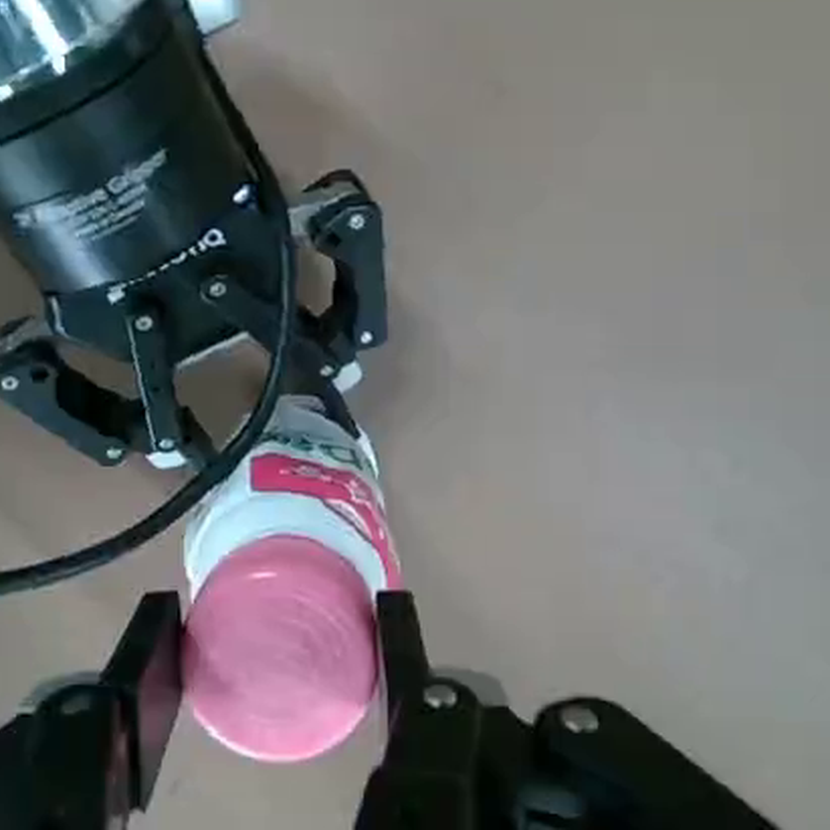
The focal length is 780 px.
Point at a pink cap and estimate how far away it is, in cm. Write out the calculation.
Position in the image: (279, 647)
Edges: (279, 536), (279, 760)
Apparent span = 760 − 536 = 224 px
True span ≈ 4.0 cm
Distance from the camera = focal length × true span / apparent span = 780 × 4.0 / 224 = 13.9 cm
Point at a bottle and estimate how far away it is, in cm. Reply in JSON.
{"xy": [289, 552], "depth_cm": 14.7}
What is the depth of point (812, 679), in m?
0.35
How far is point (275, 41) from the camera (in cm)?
33.3
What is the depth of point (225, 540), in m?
0.16
